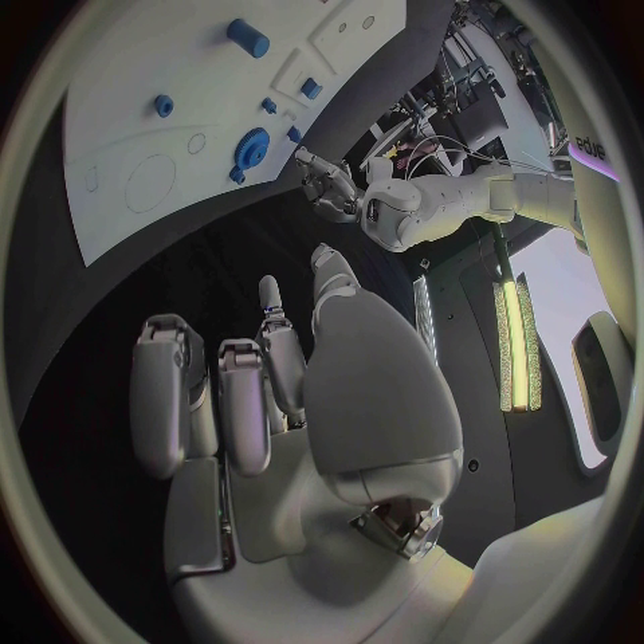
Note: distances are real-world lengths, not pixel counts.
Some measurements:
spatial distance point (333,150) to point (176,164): 55 cm
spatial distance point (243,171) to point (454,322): 215 cm
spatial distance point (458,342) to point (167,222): 212 cm
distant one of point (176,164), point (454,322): point (454,322)
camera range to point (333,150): 52 cm
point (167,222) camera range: 20 cm
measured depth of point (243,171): 27 cm
